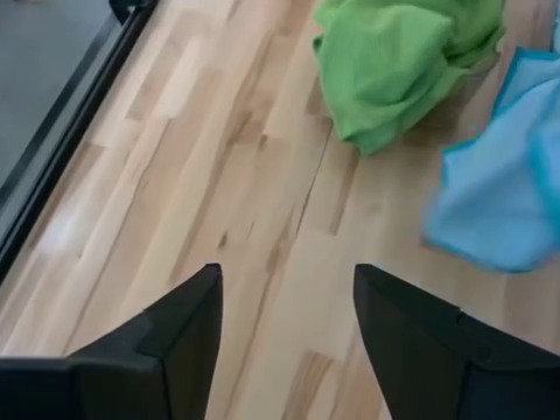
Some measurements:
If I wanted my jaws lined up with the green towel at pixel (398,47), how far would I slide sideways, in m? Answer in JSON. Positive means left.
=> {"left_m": -0.124}
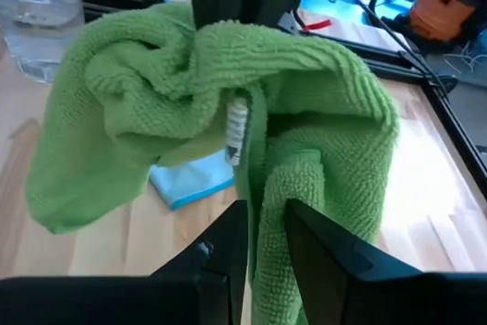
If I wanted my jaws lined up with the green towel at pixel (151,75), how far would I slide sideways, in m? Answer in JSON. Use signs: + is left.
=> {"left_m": 0.043}
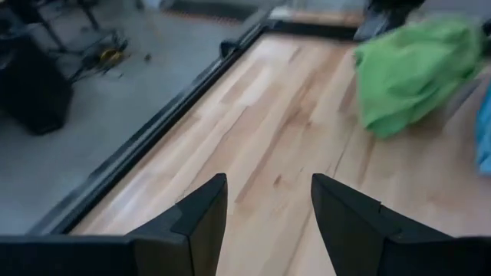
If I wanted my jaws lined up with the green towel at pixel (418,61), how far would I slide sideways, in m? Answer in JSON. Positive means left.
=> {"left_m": -0.247}
